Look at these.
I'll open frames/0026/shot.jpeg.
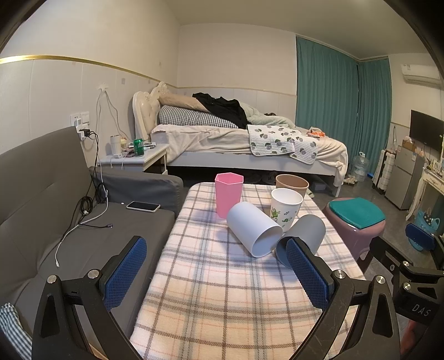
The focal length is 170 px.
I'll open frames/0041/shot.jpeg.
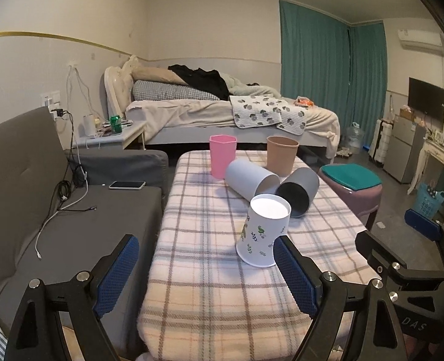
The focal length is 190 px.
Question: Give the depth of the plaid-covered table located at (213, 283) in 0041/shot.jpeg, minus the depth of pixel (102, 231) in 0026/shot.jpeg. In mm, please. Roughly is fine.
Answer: -376

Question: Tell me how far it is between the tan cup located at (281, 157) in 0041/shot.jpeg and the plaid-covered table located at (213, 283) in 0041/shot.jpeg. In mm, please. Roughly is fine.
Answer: 356

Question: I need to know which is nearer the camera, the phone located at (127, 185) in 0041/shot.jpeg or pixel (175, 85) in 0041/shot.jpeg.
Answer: phone located at (127, 185) in 0041/shot.jpeg

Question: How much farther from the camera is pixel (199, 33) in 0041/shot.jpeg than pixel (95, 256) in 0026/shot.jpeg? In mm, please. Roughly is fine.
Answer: 1804

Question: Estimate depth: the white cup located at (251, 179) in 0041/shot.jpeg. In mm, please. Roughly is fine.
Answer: 343

